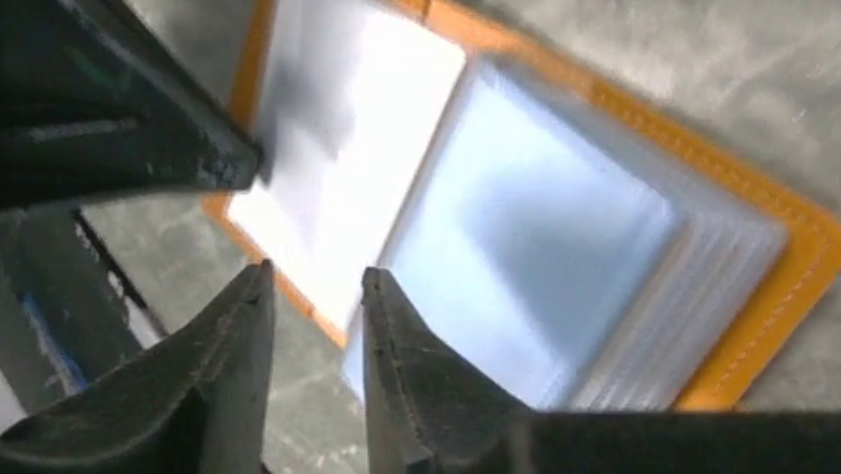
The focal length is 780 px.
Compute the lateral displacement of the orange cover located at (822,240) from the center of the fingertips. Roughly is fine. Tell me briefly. About 93 mm right, I think.
